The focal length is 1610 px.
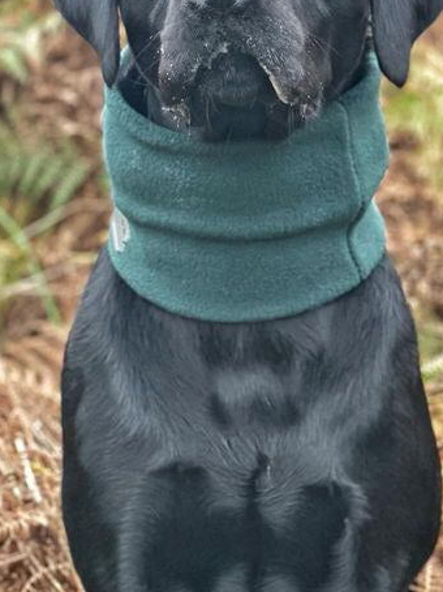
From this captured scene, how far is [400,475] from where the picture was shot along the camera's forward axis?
257 centimetres

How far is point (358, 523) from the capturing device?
8.22 ft

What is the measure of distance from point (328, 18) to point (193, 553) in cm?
87

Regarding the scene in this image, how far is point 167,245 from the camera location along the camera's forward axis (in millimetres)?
2589

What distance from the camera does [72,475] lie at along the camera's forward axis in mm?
2618

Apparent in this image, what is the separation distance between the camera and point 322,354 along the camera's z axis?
8.42ft

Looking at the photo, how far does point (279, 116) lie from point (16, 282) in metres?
2.49

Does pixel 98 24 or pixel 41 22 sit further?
pixel 41 22

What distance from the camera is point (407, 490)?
2.58 metres

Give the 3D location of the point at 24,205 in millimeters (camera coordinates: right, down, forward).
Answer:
(-640, -294, 5236)

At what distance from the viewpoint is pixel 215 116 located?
8.25ft

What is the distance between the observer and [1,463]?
135 inches

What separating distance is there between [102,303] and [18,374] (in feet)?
5.26

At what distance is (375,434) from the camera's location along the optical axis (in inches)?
99.9

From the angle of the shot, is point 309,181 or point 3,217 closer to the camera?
point 309,181

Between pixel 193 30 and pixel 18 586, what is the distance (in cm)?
135

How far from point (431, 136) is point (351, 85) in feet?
7.64

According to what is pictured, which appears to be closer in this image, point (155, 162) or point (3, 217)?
point (155, 162)

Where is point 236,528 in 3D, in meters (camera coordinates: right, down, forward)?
(0.02, 0.35, 2.49)

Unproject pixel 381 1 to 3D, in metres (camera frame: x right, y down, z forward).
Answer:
(0.26, -0.48, 2.62)

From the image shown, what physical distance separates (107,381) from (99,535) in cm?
24
